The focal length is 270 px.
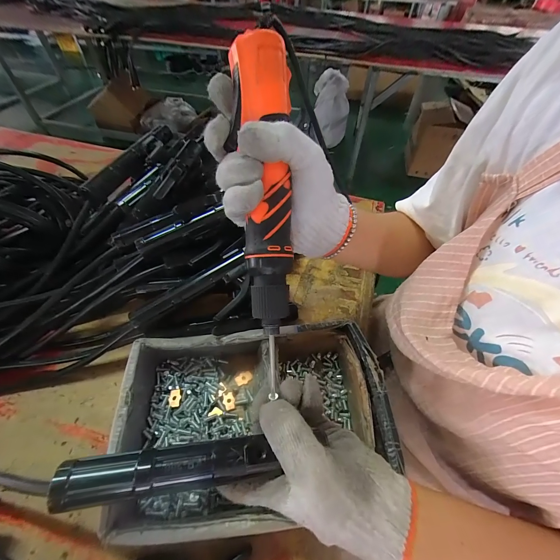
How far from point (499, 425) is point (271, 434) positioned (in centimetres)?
15.7

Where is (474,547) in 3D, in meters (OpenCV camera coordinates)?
(0.134, 0.184, 0.188)

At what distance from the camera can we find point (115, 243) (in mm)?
343

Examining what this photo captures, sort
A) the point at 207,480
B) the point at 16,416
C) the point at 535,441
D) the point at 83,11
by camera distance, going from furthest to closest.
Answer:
the point at 83,11
the point at 16,416
the point at 207,480
the point at 535,441

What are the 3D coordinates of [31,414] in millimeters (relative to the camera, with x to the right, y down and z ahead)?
(-279, 151, 306)

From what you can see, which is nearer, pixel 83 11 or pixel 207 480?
pixel 207 480

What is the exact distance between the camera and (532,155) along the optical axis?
0.618 feet

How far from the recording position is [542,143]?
0.598 ft

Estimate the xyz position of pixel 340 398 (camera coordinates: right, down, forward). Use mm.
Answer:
(69, 136, 314)

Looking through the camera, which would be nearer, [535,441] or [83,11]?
[535,441]

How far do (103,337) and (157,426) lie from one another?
148mm

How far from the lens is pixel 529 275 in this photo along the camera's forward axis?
0.180 metres

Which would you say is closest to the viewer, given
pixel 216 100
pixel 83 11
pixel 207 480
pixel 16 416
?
pixel 207 480

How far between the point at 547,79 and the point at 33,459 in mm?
546

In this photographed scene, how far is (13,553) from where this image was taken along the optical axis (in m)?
0.237

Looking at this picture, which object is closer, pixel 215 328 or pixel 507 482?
pixel 507 482

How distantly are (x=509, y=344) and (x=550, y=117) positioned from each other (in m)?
0.151

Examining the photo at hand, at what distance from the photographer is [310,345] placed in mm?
346

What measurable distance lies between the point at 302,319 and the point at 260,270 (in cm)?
19.8

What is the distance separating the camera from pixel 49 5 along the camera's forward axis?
177.9cm

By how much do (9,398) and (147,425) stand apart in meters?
0.178

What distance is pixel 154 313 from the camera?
0.319 meters

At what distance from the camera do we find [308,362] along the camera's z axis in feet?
1.132
